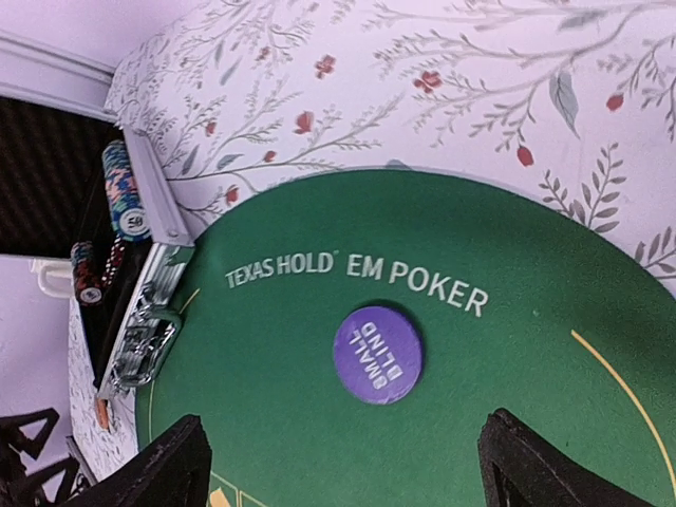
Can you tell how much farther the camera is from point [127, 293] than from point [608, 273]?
12.0 centimetres
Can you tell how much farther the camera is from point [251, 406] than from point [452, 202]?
5.8 centimetres
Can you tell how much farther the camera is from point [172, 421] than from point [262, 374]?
6.0 centimetres
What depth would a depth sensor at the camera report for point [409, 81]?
17.2 centimetres
